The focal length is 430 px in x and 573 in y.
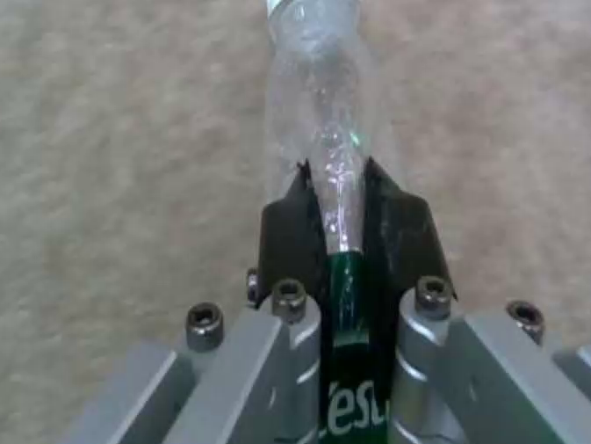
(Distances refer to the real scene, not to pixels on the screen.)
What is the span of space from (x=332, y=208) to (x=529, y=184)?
0.104 meters

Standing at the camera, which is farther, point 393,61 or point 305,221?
point 393,61

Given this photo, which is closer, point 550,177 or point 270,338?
point 270,338

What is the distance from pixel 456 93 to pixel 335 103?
0.075 metres

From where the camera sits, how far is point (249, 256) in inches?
6.18

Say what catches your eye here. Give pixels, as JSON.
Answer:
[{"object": "small clear bottle", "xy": [320, 99]}]

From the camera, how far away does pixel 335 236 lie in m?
0.117

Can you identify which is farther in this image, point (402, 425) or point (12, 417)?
point (12, 417)

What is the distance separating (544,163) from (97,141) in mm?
181

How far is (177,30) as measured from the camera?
174 mm

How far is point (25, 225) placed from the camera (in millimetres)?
150

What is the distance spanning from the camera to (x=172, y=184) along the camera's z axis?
160 millimetres

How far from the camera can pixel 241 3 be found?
18.0cm

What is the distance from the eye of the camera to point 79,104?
16.2 cm

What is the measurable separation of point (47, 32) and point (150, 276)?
8.6 centimetres

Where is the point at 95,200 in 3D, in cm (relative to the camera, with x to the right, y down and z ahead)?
(-7.2, -0.6, 15.5)

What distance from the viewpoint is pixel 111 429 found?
6.6 centimetres

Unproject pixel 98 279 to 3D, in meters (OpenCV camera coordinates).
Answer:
(-0.068, 0.015, 0.149)
